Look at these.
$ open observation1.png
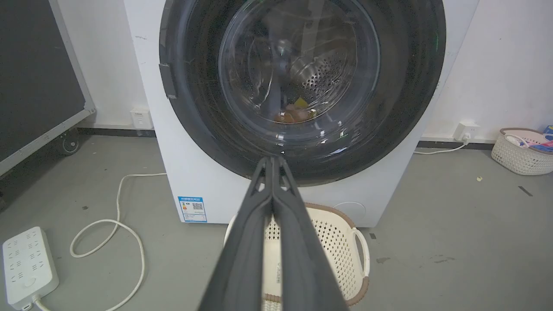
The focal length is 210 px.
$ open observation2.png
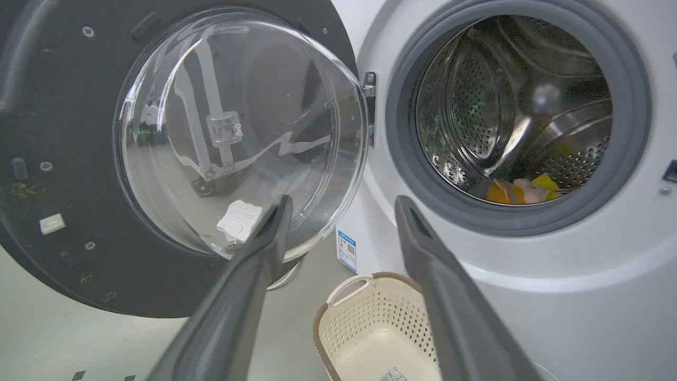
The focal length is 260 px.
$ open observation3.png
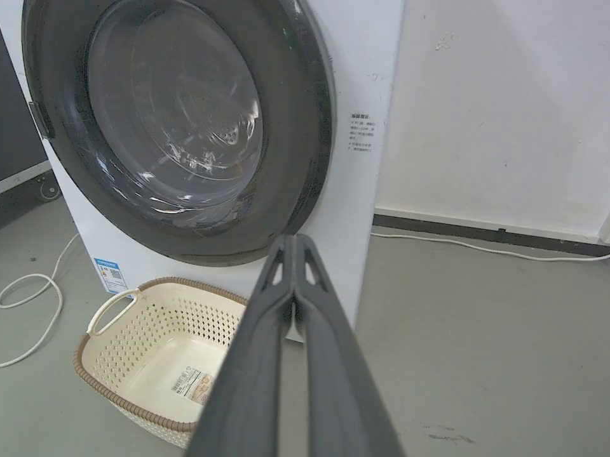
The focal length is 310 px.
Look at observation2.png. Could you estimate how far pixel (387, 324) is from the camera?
60.5 centimeters
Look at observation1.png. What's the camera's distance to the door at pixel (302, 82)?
45.6 centimeters
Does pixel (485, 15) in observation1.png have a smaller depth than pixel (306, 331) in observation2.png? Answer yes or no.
no
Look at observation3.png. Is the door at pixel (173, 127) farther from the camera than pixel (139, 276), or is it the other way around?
pixel (139, 276)
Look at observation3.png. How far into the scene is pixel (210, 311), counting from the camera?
63.5 centimeters
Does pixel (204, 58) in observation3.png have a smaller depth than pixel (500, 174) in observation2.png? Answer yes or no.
yes
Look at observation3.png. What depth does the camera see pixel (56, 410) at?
53.8 centimeters
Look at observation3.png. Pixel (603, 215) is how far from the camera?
89.3 centimeters
